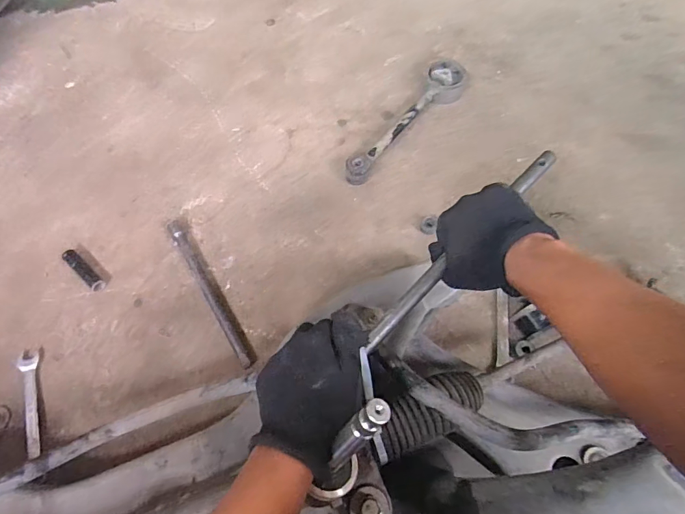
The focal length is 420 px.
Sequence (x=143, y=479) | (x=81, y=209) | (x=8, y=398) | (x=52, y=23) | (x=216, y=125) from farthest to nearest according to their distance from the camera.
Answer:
1. (x=52, y=23)
2. (x=216, y=125)
3. (x=81, y=209)
4. (x=8, y=398)
5. (x=143, y=479)

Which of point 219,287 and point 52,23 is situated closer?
point 219,287

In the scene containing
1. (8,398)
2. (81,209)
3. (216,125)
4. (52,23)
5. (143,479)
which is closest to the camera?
(143,479)

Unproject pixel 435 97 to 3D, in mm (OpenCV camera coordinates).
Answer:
(161, -277, 743)

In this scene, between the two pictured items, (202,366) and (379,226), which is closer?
(202,366)

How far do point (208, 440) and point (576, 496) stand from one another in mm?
342

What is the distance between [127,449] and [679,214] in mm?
863

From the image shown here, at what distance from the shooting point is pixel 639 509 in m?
0.300

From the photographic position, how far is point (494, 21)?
851 millimetres

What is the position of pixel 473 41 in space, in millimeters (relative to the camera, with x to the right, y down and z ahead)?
(254, -418, 832)

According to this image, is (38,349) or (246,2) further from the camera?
(246,2)

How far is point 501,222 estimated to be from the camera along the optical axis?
15.80 inches

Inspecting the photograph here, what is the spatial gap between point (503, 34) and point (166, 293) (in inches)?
30.62

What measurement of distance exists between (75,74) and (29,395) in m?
0.579

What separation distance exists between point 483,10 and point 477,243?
0.689 m

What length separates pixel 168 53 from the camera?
2.609 feet

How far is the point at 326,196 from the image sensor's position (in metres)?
0.669

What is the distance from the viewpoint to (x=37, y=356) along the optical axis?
1.768 ft

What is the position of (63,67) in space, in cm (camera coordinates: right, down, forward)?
(-52.3, -35.5, 76.8)

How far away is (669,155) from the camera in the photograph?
2.325 feet

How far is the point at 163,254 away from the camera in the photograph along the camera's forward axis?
0.611 metres

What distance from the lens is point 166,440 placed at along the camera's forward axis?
0.511 meters

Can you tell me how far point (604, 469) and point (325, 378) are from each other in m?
0.214
